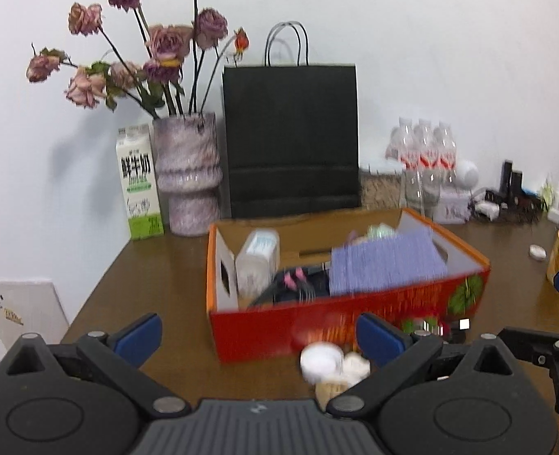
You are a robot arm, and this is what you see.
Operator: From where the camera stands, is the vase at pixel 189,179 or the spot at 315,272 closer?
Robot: The spot at 315,272 sits closer.
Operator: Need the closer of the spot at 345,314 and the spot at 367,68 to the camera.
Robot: That would be the spot at 345,314.
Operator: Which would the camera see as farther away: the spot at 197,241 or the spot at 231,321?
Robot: The spot at 197,241 sits farther back.
